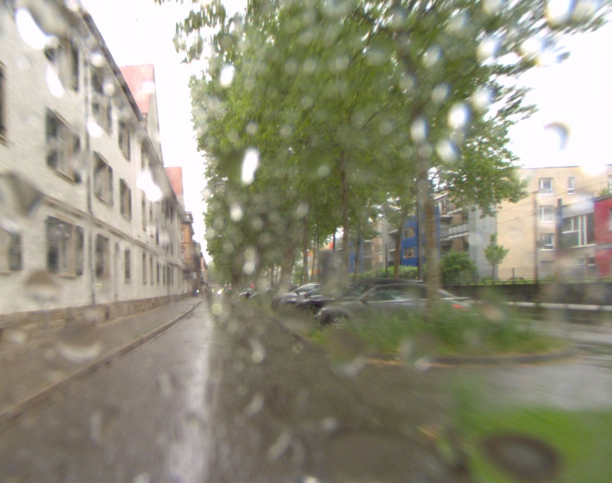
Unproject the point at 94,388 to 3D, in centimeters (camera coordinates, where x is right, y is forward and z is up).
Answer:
(-341, 677, -237)

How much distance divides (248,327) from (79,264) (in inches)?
283

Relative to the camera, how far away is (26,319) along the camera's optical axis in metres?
9.39

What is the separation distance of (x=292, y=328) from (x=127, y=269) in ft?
28.6

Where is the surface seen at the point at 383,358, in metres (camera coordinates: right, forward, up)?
(1.35, 9.59, -2.28)

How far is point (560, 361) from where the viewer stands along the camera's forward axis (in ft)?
32.6

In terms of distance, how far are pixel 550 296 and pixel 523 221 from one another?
3675 centimetres

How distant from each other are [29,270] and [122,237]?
9.44 metres

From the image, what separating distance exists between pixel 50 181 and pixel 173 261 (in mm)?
31666

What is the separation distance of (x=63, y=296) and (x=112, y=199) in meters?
6.44

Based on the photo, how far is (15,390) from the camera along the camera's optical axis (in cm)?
574

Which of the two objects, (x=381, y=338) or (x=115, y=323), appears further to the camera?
(x=115, y=323)

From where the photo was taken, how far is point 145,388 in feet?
22.7

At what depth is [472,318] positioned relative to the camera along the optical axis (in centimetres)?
1028

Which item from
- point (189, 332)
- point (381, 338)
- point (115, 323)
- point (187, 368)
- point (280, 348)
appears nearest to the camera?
point (187, 368)

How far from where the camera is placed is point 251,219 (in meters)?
40.7

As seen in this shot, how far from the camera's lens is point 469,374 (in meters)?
9.09

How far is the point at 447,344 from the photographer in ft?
31.8

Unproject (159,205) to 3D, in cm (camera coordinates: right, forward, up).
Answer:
(-1096, 3333, 276)

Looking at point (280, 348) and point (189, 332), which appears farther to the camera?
point (189, 332)

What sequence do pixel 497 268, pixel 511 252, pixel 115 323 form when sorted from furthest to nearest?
pixel 511 252 → pixel 497 268 → pixel 115 323

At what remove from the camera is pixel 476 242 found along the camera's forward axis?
5423cm

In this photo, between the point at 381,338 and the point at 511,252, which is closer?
the point at 381,338
